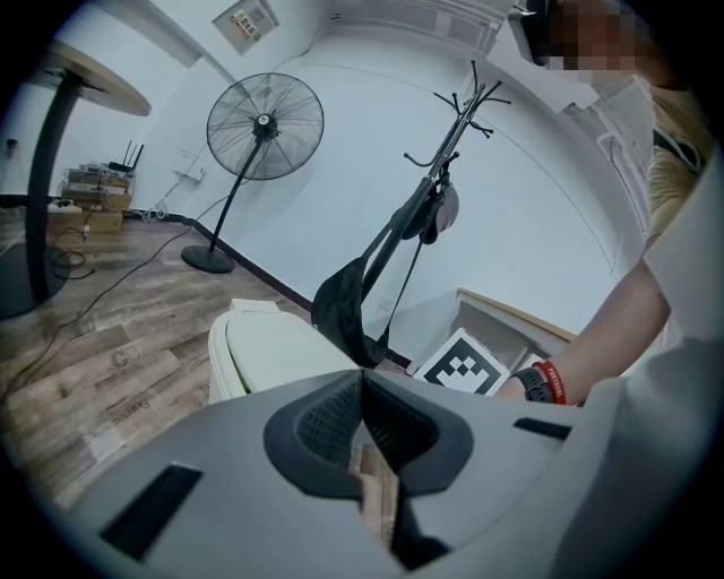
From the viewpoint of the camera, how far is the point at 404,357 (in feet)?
4.61

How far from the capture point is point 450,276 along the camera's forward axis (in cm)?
127.5

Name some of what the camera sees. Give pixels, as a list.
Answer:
- bin (267, 350)

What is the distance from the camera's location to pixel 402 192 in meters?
1.23

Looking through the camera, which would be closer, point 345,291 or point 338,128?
point 345,291

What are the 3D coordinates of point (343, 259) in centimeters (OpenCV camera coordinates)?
(-15.2, -20.9, 133.9)

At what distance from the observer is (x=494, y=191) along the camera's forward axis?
3.750 feet

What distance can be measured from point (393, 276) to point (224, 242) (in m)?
1.66

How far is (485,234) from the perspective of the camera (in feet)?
3.94

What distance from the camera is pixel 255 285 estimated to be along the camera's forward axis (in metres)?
1.28

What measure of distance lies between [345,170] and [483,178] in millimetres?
1165

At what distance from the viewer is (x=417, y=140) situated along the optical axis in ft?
3.78

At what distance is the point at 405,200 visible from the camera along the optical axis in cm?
123.3

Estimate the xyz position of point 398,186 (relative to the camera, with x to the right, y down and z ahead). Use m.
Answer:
(0.282, -0.785, 1.224)

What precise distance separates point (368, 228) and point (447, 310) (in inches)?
35.79

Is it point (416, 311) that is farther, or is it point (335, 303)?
point (416, 311)

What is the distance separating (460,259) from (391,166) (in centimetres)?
92.3
